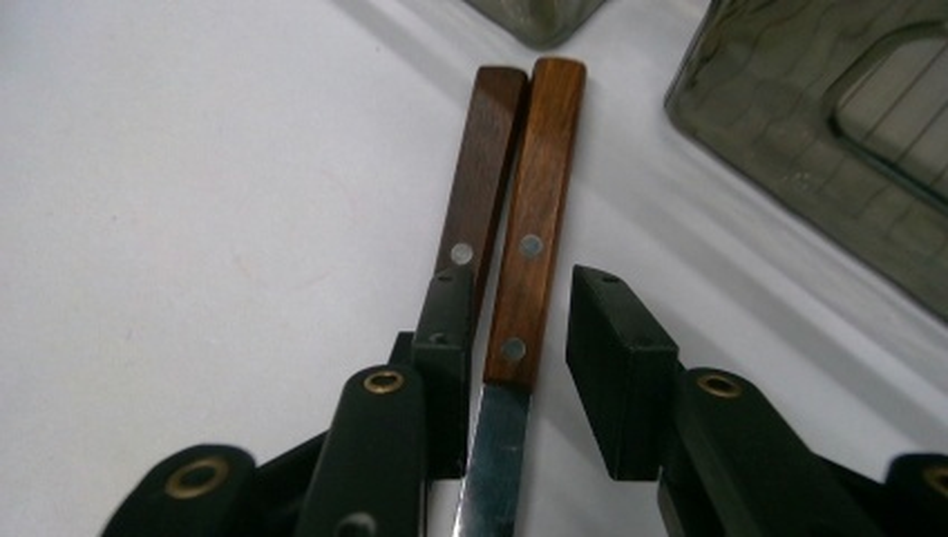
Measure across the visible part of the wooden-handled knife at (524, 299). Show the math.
Real span ≈ 1.3 cm
Edges: (497, 295), (547, 303)
Span in the image = √((547 − 497)² + (303 − 295)²) = 51 px
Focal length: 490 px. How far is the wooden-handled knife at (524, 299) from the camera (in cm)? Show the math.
Depth = focal length × real span / span in the image = 490 × 1.3 / 51 = 12.5 cm
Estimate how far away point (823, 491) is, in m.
0.049
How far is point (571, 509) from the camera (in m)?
0.118
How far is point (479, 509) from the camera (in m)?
0.115
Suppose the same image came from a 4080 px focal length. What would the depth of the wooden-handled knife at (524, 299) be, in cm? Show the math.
Depth = focal length × real span / span in the image = 4080 × 1.3 / 51 = 104.0 cm
